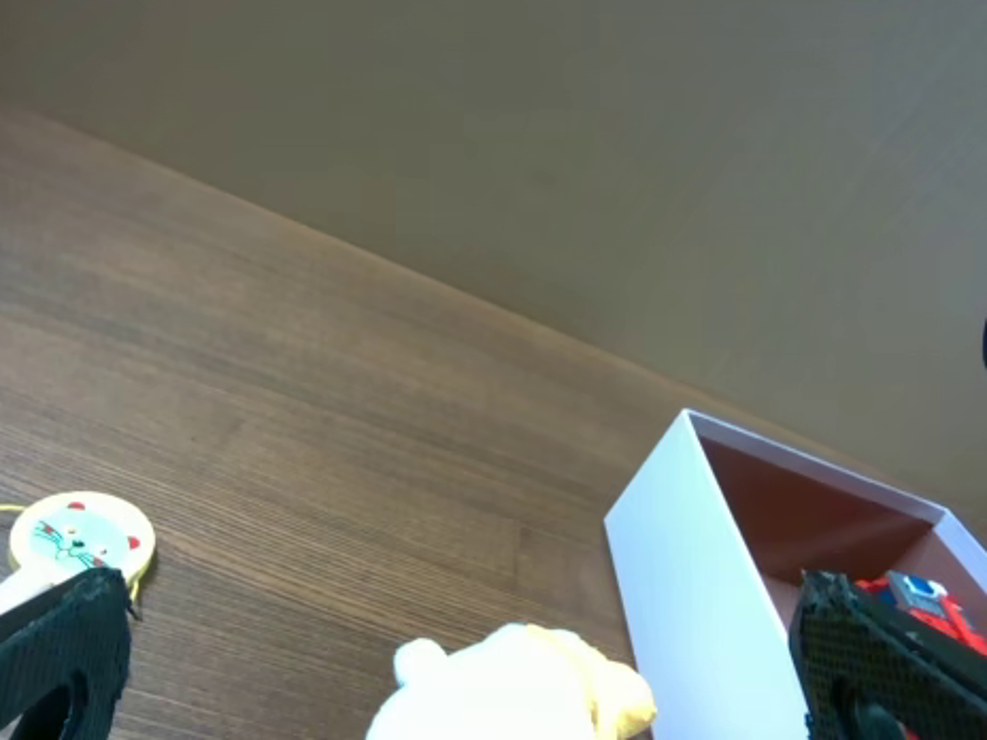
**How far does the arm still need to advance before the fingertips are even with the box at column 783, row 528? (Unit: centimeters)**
26.0 centimeters

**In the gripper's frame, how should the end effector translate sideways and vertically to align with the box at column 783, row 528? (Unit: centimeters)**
right 19.2 centimeters; down 20.5 centimeters

